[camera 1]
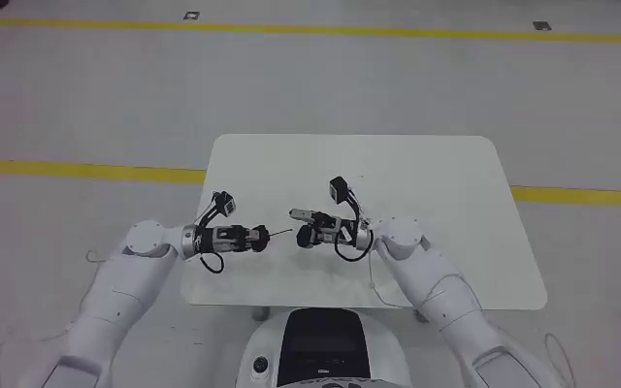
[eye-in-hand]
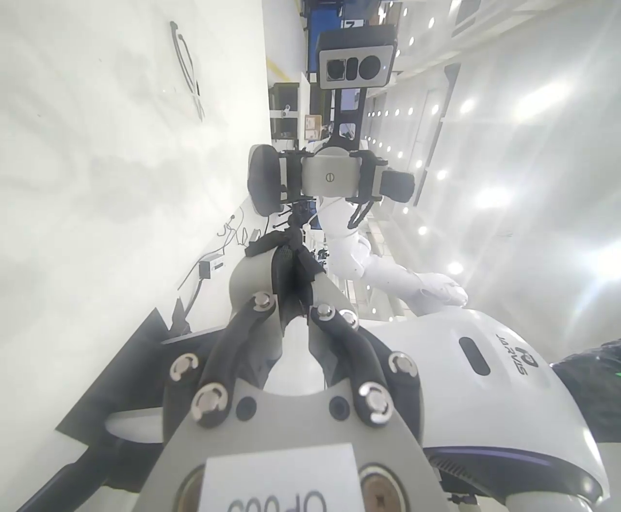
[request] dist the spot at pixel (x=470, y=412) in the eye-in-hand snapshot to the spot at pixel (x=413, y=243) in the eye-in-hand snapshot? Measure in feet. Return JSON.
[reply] {"result_ft": 19.7}
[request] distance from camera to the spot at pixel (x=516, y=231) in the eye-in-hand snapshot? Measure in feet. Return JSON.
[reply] {"result_ft": 11.7}
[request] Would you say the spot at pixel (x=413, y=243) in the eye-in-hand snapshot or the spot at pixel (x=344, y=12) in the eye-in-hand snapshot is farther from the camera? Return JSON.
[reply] {"result": "spot at pixel (x=413, y=243) in the eye-in-hand snapshot"}
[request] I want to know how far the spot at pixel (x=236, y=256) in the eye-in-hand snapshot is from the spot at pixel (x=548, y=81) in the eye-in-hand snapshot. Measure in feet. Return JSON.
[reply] {"result_ft": 17.2}
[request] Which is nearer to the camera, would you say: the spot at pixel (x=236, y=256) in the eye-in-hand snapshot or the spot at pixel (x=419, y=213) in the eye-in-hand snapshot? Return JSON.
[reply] {"result": "spot at pixel (x=236, y=256) in the eye-in-hand snapshot"}
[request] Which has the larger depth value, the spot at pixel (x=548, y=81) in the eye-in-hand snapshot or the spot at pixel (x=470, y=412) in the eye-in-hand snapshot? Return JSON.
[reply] {"result": "spot at pixel (x=548, y=81) in the eye-in-hand snapshot"}
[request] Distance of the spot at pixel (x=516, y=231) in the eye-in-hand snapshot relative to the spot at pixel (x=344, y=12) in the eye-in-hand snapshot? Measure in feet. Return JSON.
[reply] {"result_ft": 16.7}
